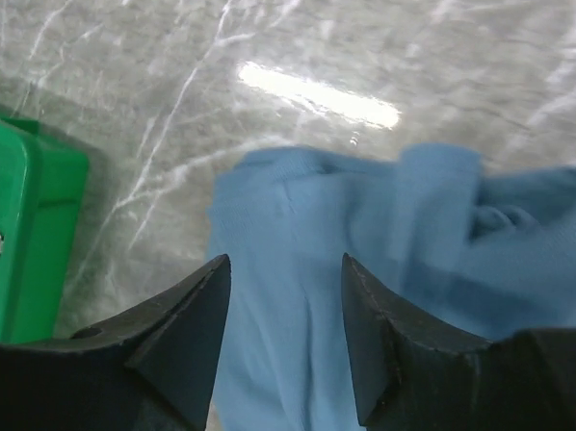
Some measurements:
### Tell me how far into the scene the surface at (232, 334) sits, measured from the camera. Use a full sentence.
The surface at (232, 334) appears at a camera distance of 238mm.

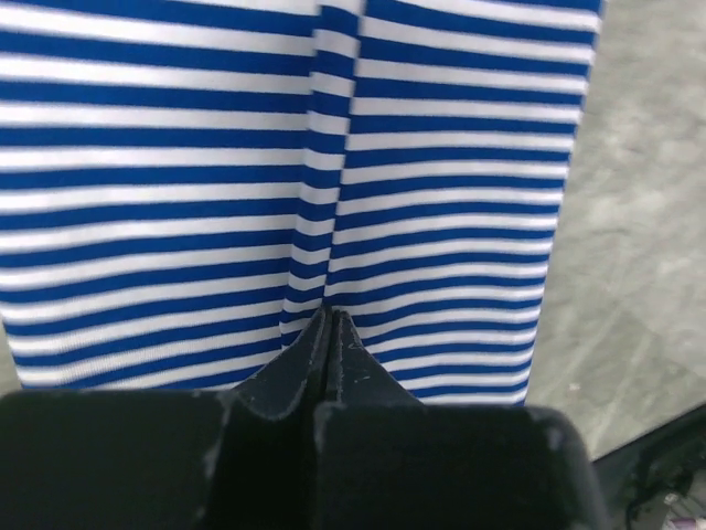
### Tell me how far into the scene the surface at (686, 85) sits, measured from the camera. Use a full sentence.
The surface at (686, 85) appears at a camera distance of 180mm.

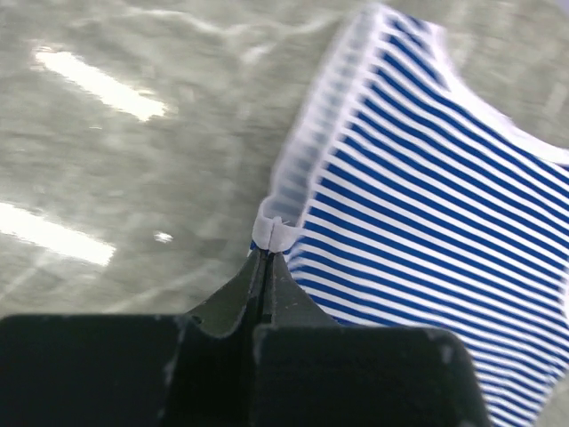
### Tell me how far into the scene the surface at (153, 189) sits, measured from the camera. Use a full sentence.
The surface at (153, 189) appears at a camera distance of 200mm.

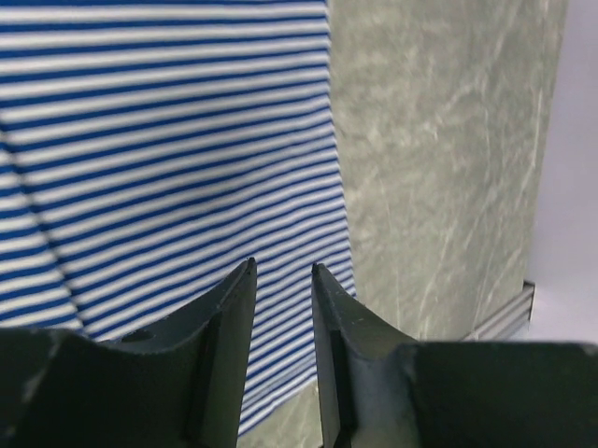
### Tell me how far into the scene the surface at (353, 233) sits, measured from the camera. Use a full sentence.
The surface at (353, 233) appears at a camera distance of 312mm.

